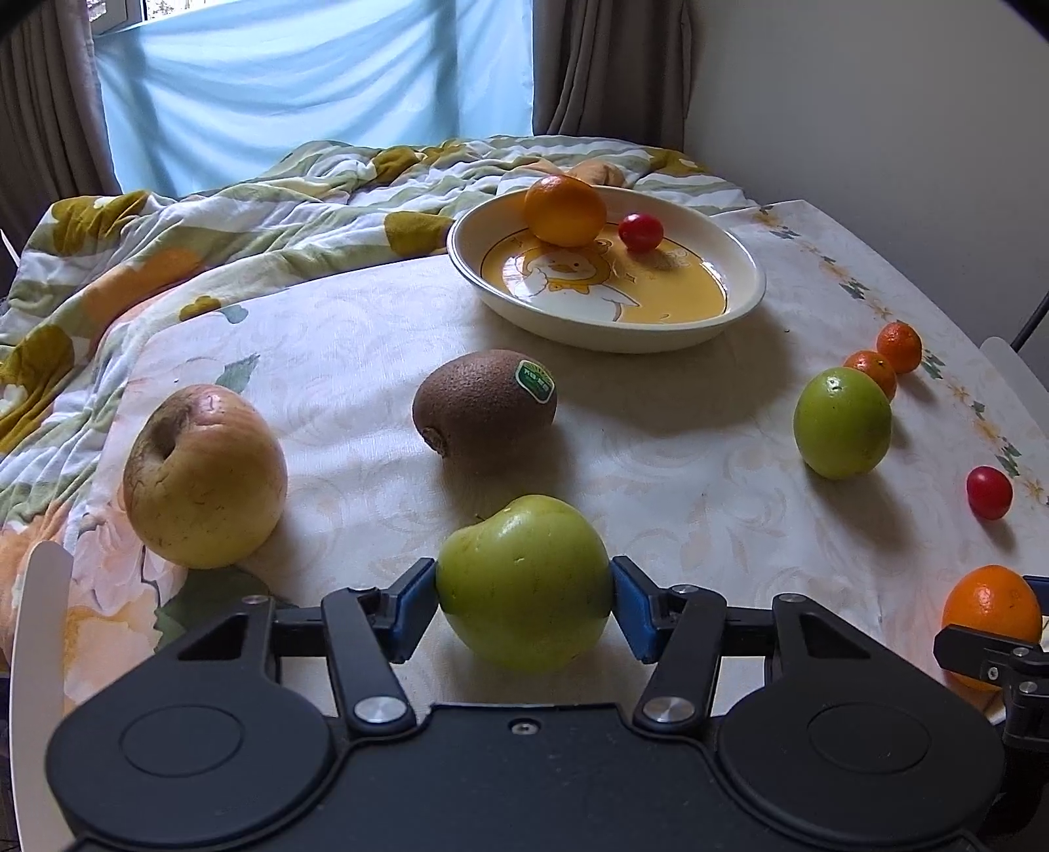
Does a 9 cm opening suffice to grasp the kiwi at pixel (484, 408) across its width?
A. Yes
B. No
A
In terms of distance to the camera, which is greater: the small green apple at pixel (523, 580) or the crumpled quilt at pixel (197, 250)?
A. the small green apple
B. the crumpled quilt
B
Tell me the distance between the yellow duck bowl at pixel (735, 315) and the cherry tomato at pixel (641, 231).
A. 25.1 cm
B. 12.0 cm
B
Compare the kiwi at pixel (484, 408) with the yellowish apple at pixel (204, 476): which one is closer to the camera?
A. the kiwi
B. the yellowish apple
B
